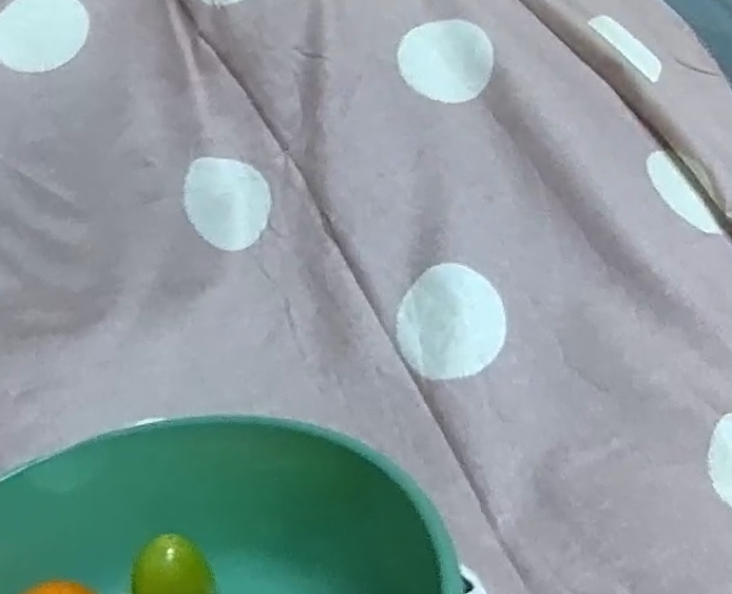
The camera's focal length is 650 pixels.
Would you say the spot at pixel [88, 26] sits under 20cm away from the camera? Nope
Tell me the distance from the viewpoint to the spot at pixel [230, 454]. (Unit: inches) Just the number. 9.2
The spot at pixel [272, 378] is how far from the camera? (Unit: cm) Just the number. 38.8
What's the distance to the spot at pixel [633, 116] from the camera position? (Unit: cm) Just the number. 41.1
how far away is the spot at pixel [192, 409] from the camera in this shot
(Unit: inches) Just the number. 15.0
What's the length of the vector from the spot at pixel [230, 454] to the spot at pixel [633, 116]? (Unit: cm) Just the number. 35.1
